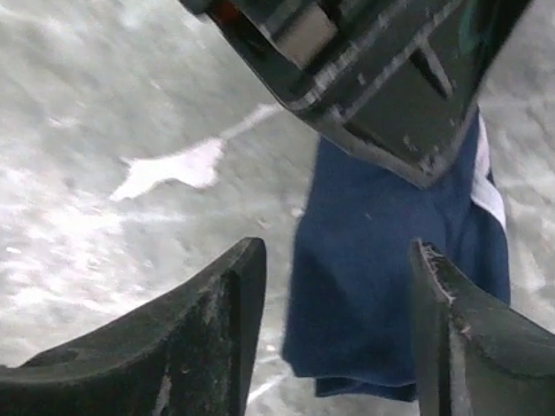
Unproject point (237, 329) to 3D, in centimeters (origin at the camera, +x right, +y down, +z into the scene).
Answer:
(-0.9, 2.7, 13.5)

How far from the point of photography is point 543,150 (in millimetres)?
191

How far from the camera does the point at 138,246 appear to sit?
202mm

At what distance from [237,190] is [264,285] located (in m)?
0.04

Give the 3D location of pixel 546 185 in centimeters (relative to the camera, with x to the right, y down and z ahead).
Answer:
(9.3, -0.8, 18.9)

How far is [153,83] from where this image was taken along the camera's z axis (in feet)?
0.68

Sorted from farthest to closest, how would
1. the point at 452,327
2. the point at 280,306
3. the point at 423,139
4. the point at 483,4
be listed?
1. the point at 280,306
2. the point at 423,139
3. the point at 483,4
4. the point at 452,327

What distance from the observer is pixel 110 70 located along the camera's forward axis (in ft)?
0.69

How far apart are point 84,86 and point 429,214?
12.9cm

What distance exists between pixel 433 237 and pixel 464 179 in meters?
0.02

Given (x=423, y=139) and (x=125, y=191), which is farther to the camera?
(x=125, y=191)

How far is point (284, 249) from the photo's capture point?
197mm

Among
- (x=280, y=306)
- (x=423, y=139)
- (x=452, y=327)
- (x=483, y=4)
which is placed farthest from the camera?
(x=280, y=306)

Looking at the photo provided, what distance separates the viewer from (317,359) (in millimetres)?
156

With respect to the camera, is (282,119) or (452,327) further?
(282,119)

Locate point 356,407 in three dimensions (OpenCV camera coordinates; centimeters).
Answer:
(2.6, 6.4, 18.9)

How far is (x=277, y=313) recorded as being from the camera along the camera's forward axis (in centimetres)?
19.5

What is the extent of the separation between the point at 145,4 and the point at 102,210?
0.244 feet

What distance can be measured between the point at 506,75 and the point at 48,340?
178 millimetres

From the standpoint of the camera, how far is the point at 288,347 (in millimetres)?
164

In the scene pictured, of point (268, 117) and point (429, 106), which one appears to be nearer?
point (429, 106)

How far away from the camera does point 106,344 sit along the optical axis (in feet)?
0.29

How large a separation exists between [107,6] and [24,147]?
0.06 metres
